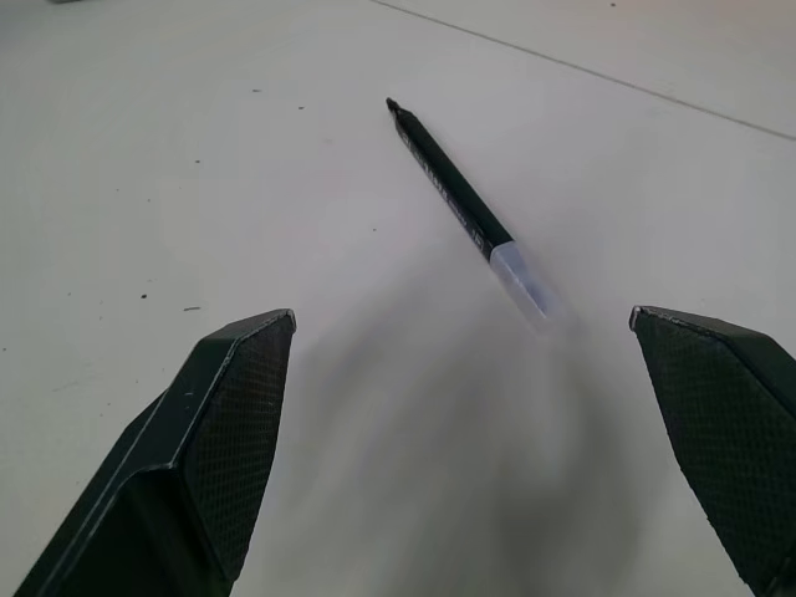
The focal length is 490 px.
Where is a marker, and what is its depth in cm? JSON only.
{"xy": [531, 295], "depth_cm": 14.9}
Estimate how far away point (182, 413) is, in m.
0.063
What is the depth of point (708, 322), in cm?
8.3
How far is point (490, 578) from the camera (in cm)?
11.5
